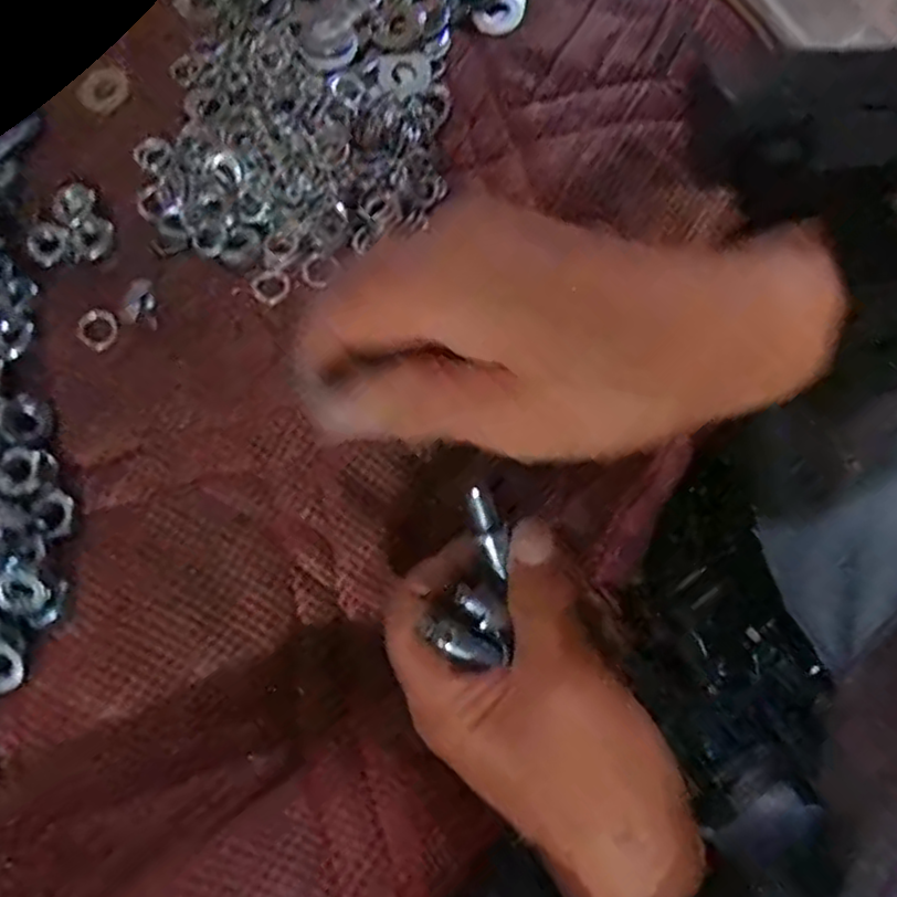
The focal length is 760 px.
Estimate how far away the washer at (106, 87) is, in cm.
32.0
